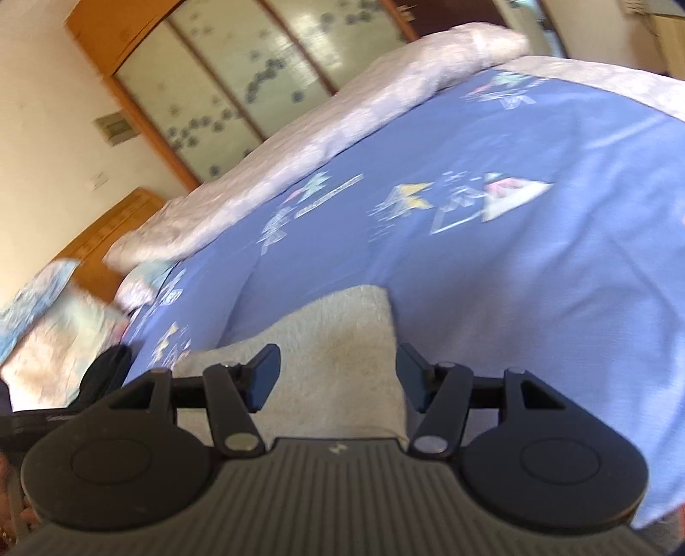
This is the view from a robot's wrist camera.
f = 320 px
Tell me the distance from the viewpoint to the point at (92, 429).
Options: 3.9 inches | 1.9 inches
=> 1.9 inches
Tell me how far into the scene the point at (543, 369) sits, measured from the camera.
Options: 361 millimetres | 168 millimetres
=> 168 millimetres
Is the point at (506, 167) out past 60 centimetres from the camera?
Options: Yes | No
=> No
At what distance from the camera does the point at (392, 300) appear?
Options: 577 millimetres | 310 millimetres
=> 310 millimetres
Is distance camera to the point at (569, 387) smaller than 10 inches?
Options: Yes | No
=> Yes
